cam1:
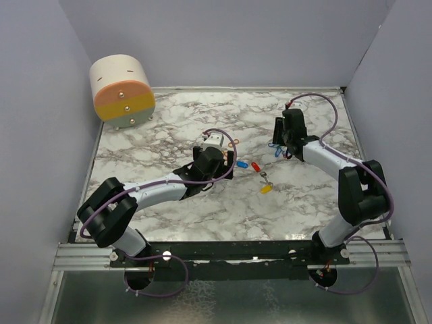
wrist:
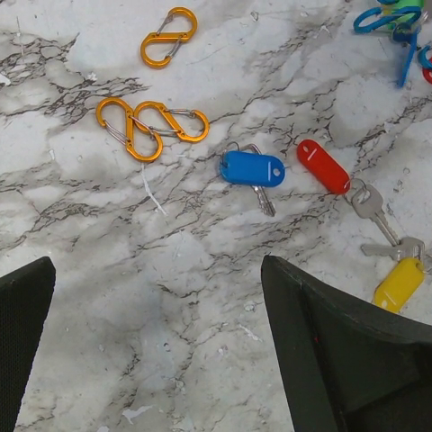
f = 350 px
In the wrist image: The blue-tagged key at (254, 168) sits 9.5 in from the camera.
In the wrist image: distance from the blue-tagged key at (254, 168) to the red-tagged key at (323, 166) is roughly 2.1 in
